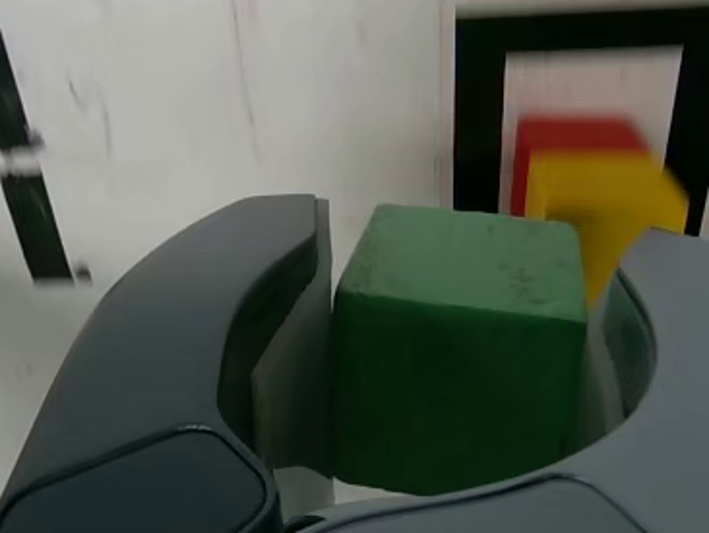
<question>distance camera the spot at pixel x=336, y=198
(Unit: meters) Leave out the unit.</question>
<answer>0.312</answer>
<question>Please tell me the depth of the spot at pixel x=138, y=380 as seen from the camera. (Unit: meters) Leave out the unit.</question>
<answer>0.081</answer>
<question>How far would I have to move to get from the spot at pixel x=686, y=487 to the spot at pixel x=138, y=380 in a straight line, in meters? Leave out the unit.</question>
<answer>0.054</answer>
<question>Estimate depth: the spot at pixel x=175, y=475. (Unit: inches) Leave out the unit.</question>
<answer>2.8</answer>
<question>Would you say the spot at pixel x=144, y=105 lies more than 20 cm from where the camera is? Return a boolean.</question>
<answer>True</answer>
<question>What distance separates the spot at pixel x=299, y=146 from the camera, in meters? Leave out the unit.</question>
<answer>0.301</answer>
